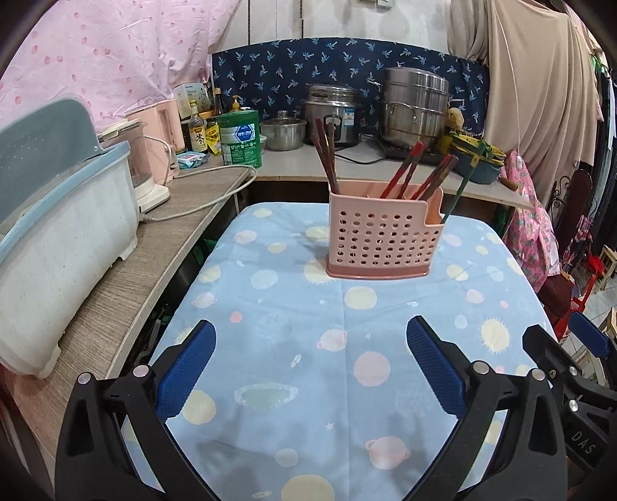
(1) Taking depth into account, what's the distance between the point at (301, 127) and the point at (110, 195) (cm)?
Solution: 76.6 cm
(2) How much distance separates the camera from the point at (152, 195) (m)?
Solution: 0.471 m
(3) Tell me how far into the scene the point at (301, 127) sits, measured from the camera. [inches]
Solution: 33.4 in
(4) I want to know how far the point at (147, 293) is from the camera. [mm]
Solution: 276 mm
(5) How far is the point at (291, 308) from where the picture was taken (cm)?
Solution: 34.3 cm
